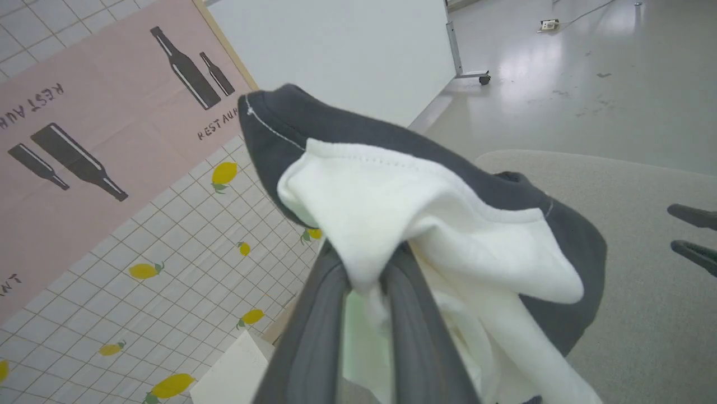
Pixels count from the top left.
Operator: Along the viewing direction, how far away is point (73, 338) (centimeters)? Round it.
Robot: I'd estimate 57 centimeters.
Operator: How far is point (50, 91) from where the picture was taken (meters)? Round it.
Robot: I'd estimate 0.47 meters.
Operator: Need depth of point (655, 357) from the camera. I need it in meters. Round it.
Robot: Looks like 0.30 meters.
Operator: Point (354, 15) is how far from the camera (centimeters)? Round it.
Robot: The camera is 109 centimeters from point (354, 15).
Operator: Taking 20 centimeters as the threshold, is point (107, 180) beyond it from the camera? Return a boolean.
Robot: True
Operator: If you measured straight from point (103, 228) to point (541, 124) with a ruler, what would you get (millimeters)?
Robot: Straight line: 1586 millimeters.
